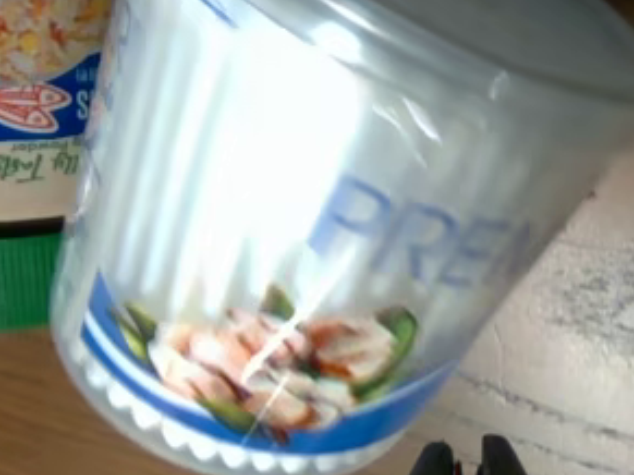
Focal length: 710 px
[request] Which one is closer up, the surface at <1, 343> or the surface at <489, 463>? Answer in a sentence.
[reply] In the comparison between the surface at <1, 343> and the surface at <489, 463>, the closer to the camera is the surface at <489, 463>.
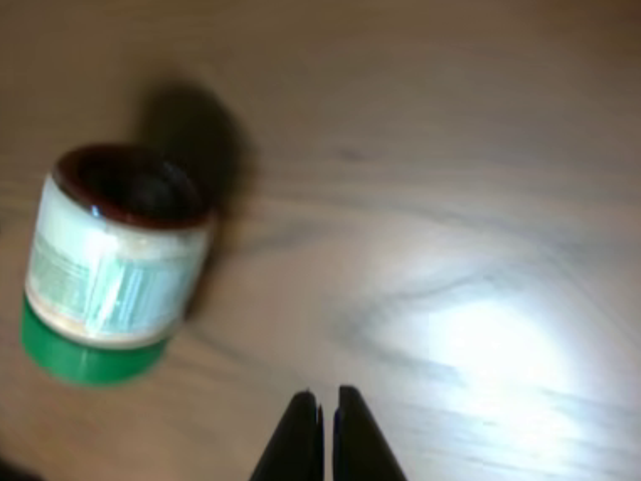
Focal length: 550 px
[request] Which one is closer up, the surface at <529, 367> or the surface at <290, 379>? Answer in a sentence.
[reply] In the comparison between the surface at <529, 367> and the surface at <290, 379>, the closer to the camera is the surface at <529, 367>.
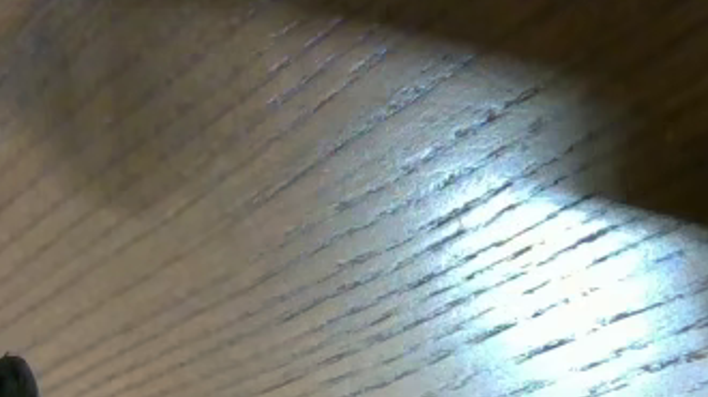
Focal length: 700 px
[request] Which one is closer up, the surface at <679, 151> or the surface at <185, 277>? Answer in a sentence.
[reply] In the comparison between the surface at <679, 151> and the surface at <185, 277>, the closer to the camera is the surface at <679, 151>.
